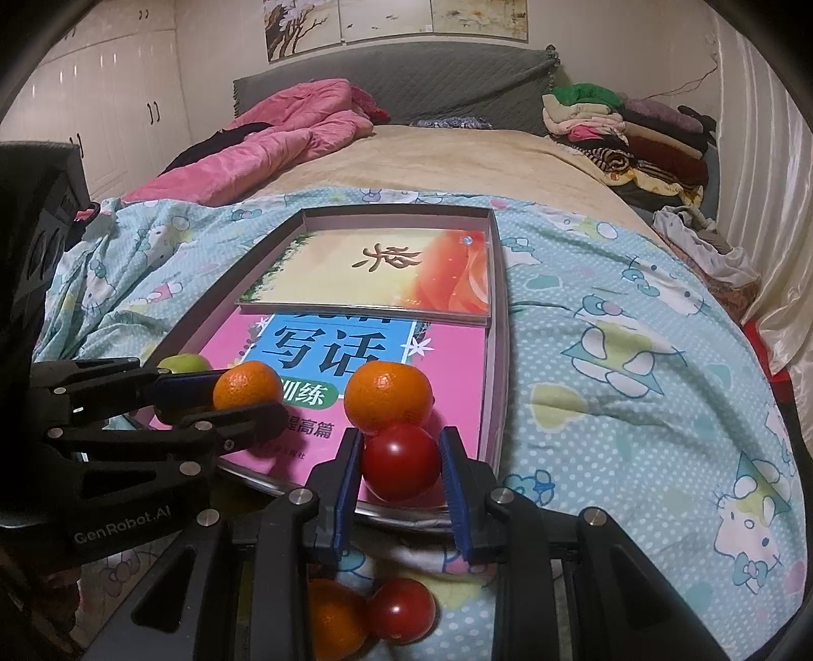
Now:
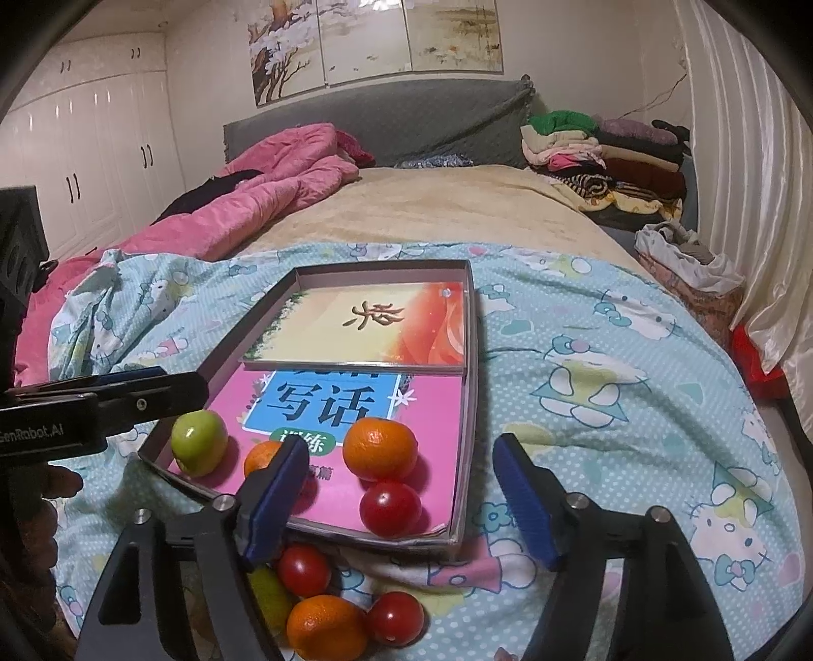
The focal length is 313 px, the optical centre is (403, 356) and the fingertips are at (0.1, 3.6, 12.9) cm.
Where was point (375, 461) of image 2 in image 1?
[383, 411]
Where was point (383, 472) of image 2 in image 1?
[392, 424]
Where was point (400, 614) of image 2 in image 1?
[408, 607]
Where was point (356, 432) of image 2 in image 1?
[361, 376]
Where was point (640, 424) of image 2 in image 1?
[674, 400]
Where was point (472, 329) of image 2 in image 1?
[497, 278]
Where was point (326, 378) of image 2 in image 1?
[331, 322]
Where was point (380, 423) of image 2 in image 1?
[390, 367]
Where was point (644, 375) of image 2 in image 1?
[679, 347]
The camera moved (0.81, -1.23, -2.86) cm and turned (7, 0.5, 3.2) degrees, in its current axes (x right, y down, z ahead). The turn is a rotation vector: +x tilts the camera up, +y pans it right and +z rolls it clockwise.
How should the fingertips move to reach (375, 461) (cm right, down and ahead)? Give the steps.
Match in image 1: (383, 411)
Lens distortion: small
With the camera's turn undone = (383, 411) rotated by (-7, -0.5, -3.2) degrees = (384, 453)
Shift in x = 384 - 375 = 9 px, too small to triangulate
Estimated depth: about 15.2 cm
Right of the camera: about -1.4 cm
Down from the camera: about 5.3 cm
From the fingertips = (right, down, depth) - fingertips = (-1.4, 5.3, 15.2) - (0.1, 3.6, 12.9) = (-1.5, 1.7, 2.3) cm
Between the fingers? no
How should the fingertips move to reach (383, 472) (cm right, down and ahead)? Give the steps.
Match in image 1: (392, 424)
Lens distortion: too large to triangulate
Estimated depth: about 15.1 cm
Right of the camera: about -1.0 cm
Down from the camera: about 5.9 cm
From the fingertips = (right, down, depth) - fingertips = (-1.0, 5.9, 15.1) - (0.1, 3.6, 12.9) = (-1.1, 2.3, 2.2) cm
Between the fingers? no
